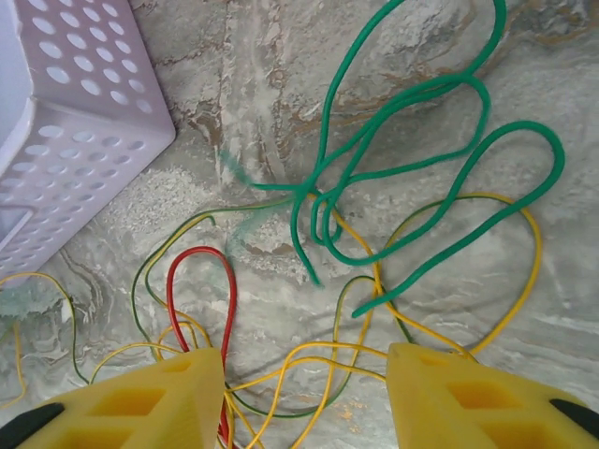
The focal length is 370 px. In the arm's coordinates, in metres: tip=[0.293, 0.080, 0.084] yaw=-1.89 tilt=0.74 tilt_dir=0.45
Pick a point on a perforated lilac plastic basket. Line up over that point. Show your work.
Perforated lilac plastic basket: at (86, 122)
Where the gripper would land: (394, 316)
Offset right in the image ≈ -0.120 m
Offset up in the image ≈ 0.090 m
Image right, in the arm's axes = (cos(yaw), sin(yaw)) = (cos(-1.89), sin(-1.89)) = (-0.314, -0.949)
Image up, in the arm's axes = (-sin(yaw), cos(yaw)) = (0.949, -0.314)
Move = offset right · image right + offset up · image up = -0.120 · (-0.314, -0.949) + 0.090 · (0.949, -0.314) = (0.123, 0.086) m
Goal = tip + move = (0.293, 0.080) + (0.123, 0.086) = (0.416, 0.166) m
Length of the move = √(0.123² + 0.086²) = 0.150 m
Lined up before the move (within 0.02 m)? 0.150 ≥ 0.02, so no
